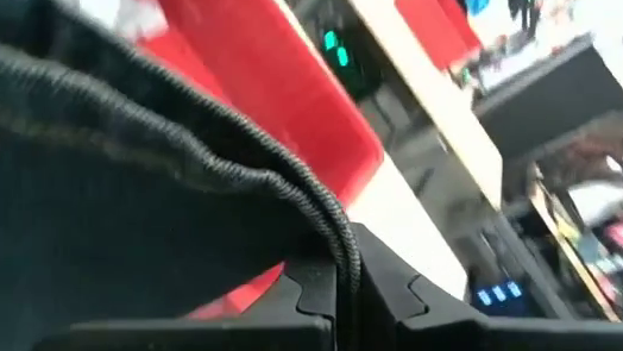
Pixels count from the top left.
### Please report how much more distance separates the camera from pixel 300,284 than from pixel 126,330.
1.3 in

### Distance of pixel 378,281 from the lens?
2.8 in

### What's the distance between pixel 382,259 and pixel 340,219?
0.5 in

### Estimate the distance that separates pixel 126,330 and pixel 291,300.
1.3 in

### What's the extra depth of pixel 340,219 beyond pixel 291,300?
0.8 in

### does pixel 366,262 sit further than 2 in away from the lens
yes

